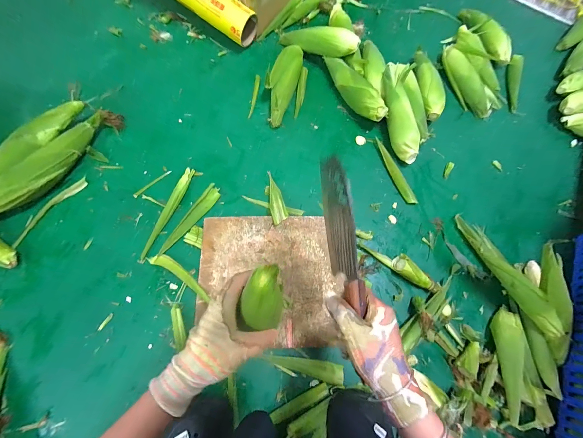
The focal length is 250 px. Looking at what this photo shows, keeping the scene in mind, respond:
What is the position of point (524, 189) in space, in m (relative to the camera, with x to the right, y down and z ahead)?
(0.621, -0.078, 0.668)

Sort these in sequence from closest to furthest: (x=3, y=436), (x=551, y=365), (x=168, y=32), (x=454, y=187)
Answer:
(x=3, y=436), (x=551, y=365), (x=454, y=187), (x=168, y=32)

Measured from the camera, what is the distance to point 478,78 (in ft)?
2.248

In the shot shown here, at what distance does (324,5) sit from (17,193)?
38.99 inches

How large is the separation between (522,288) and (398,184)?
0.309 m

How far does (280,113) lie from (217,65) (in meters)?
0.263

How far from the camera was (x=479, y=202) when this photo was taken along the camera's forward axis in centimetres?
64.3

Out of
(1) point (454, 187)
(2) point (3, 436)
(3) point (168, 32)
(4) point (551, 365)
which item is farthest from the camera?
(3) point (168, 32)

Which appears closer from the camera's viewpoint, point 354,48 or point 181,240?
point 181,240

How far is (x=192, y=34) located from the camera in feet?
2.461

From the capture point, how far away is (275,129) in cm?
65.5

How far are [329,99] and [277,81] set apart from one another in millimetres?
156

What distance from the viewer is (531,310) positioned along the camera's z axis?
0.482 meters

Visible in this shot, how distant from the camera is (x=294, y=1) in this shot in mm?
808

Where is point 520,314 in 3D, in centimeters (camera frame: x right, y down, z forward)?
(47.7, 20.0, 52.4)

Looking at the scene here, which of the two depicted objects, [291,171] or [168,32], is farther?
[168,32]

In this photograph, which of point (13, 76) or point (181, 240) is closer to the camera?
point (181, 240)

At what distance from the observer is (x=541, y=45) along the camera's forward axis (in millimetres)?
856

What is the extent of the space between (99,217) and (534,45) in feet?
4.644

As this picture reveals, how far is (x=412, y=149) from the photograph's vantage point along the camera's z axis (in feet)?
2.006

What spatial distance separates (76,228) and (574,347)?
104.4 centimetres

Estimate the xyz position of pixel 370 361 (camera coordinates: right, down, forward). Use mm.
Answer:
(82, 148, 261)

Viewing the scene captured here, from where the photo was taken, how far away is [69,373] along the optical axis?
443mm
